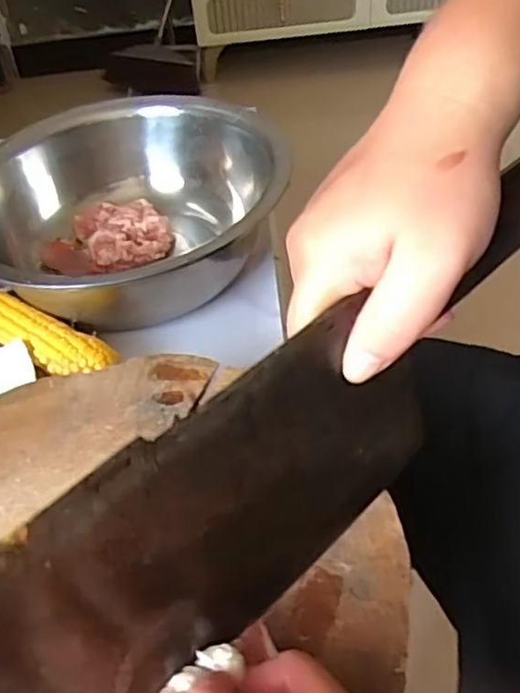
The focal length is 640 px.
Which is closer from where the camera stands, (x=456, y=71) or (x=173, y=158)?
(x=456, y=71)

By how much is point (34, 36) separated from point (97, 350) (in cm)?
250.4

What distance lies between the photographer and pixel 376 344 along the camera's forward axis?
23.4 cm

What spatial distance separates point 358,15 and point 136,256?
1.930 m

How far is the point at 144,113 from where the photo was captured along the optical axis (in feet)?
2.190

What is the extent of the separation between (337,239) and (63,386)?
0.790 ft

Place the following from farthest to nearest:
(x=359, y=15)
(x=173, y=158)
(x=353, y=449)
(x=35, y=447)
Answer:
(x=359, y=15)
(x=173, y=158)
(x=35, y=447)
(x=353, y=449)

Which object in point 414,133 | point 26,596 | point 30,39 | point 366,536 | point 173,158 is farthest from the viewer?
point 30,39

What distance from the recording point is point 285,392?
0.230 metres

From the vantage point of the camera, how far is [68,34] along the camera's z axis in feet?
8.306

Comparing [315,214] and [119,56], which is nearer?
[315,214]

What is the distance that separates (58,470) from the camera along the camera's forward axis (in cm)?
36.1

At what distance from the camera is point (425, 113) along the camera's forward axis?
0.231 m

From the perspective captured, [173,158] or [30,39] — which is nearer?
[173,158]

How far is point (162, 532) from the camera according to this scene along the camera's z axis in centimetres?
21.7

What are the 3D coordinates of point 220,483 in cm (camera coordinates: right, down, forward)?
(-1.4, 4.8, 22.5)

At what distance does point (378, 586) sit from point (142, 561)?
133 millimetres

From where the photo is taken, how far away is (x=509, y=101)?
23.1cm

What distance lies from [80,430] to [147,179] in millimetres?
387

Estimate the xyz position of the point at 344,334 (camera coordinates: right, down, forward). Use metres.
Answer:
(0.032, -0.005, 0.241)

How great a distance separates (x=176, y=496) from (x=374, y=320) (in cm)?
9.3

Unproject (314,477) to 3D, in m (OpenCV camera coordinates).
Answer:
(0.022, 0.053, 0.264)

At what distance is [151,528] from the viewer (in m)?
0.213
